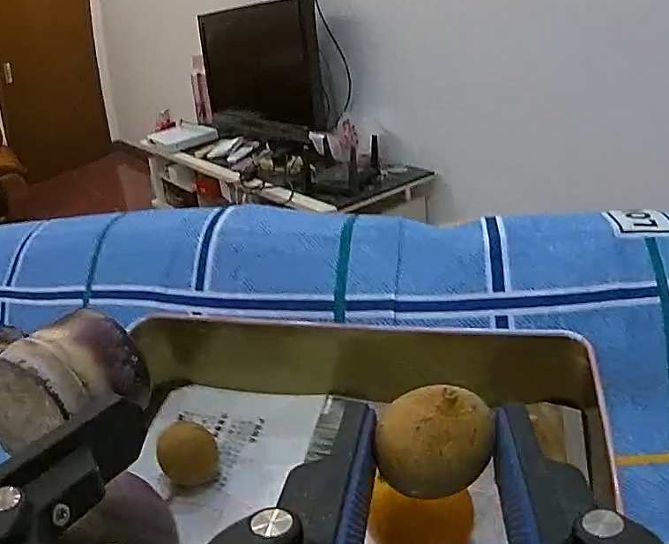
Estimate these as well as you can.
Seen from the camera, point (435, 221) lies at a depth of 1605 mm.
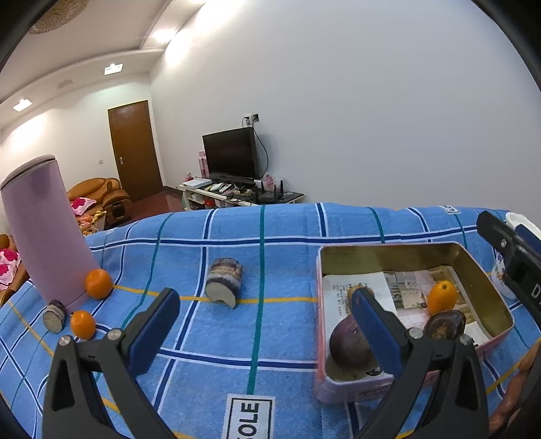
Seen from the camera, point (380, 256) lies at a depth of 210 mm.
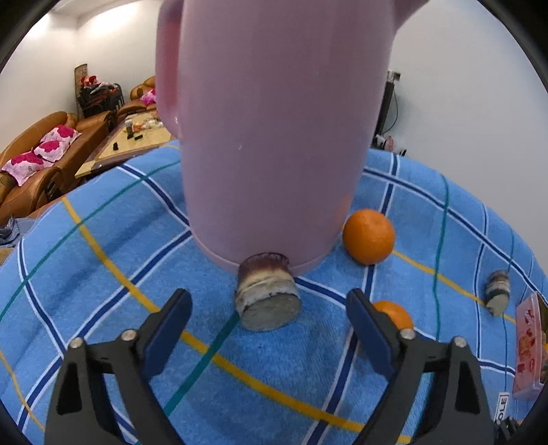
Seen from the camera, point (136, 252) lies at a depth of 142 mm.
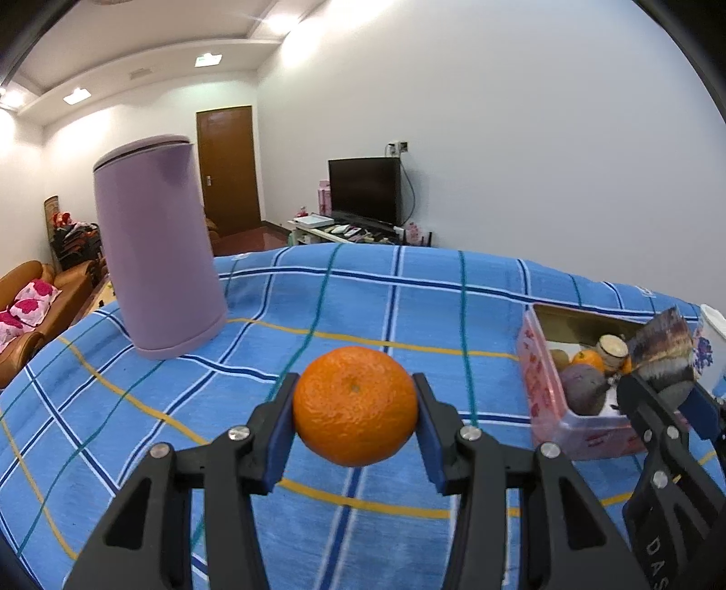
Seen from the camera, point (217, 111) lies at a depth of 3021 mm.
